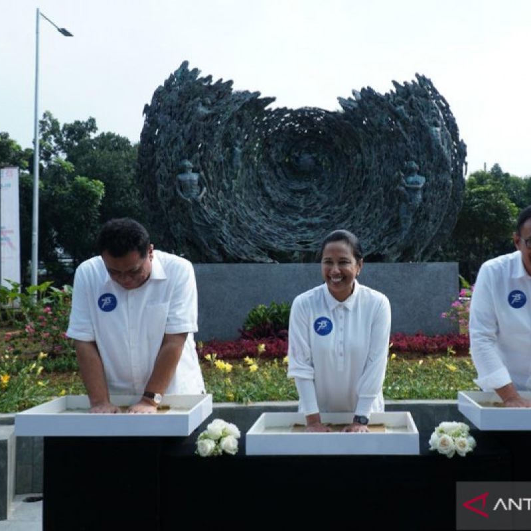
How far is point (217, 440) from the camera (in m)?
2.57
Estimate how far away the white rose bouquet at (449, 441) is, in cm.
252.5
